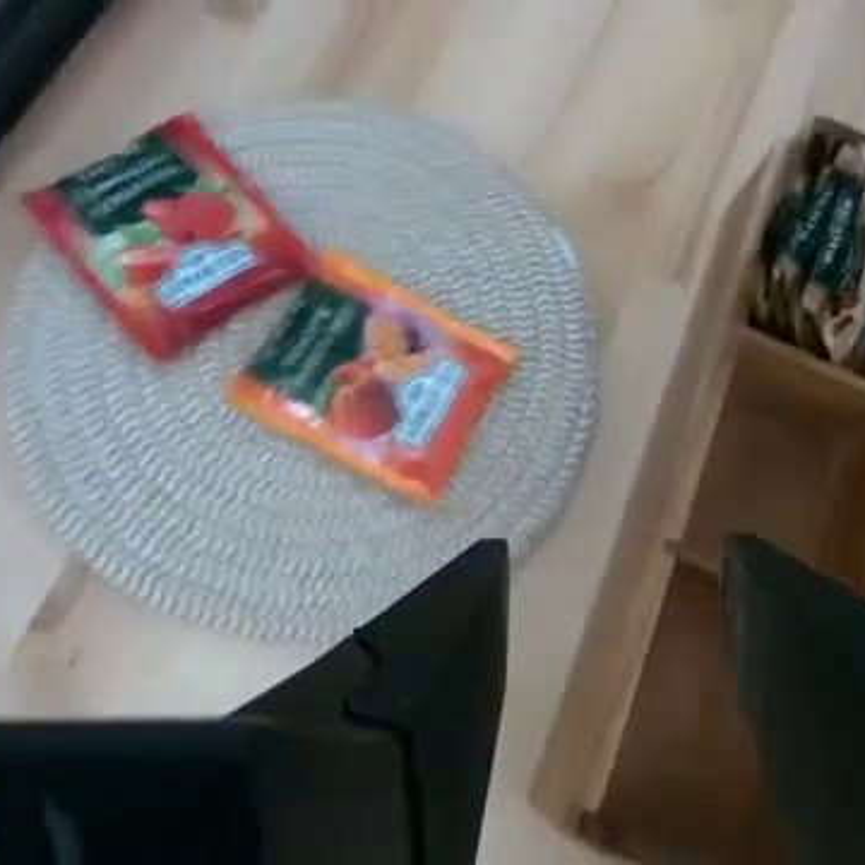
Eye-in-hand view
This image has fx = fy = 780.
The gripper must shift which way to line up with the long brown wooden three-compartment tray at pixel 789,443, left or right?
Right
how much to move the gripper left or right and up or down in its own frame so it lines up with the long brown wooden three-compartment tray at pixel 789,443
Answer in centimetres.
7.9 cm to the right, then 4.5 cm down
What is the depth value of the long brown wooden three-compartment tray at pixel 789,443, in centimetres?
~29.3 cm
